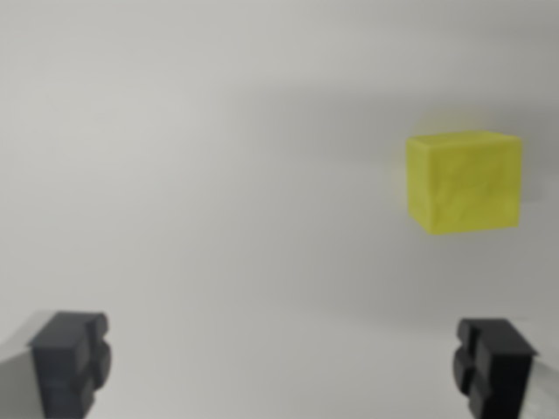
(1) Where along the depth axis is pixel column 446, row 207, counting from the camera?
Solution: 26.8 cm
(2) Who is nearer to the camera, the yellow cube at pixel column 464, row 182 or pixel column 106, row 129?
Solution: The yellow cube at pixel column 464, row 182
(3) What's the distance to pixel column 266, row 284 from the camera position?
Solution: 34.0 cm
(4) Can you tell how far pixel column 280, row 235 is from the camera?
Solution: 33.0 cm
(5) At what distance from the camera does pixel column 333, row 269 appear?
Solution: 33.6 cm
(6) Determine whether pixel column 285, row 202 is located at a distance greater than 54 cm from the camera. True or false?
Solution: False
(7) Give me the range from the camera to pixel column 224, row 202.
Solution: 32.4 cm
